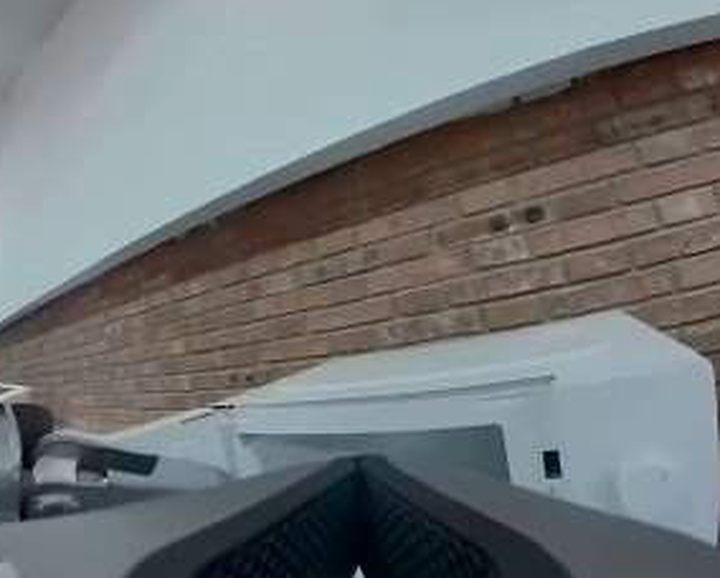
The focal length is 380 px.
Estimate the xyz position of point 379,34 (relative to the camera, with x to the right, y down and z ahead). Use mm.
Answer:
(36, -505, 671)

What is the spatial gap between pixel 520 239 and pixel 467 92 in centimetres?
28.8

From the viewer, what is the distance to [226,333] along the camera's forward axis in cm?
107.3

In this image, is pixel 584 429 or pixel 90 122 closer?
pixel 584 429

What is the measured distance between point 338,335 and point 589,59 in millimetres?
757

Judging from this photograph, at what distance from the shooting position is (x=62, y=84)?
1461 mm

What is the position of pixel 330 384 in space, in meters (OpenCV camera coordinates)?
(-0.030, 0.097, 0.383)

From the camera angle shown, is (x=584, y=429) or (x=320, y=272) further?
(x=320, y=272)

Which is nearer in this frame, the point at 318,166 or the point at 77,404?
the point at 318,166

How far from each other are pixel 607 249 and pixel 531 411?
1.682ft

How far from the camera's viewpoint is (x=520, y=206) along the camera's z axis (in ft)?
2.242

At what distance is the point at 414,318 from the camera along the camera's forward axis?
2.616 feet

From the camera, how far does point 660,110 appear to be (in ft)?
1.792

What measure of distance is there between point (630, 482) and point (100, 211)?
1539mm

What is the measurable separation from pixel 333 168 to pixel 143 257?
84.4 centimetres

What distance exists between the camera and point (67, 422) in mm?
1762

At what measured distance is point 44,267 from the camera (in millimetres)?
1511

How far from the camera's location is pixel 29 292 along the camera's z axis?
164.4cm

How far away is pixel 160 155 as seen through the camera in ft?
3.326

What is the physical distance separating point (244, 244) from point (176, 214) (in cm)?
20.7

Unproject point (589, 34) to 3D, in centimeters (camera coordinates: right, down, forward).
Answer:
(37.4, -41.4, 49.4)

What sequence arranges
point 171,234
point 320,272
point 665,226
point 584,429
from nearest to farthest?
1. point 584,429
2. point 665,226
3. point 320,272
4. point 171,234

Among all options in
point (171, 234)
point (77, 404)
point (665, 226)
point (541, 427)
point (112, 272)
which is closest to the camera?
point (541, 427)
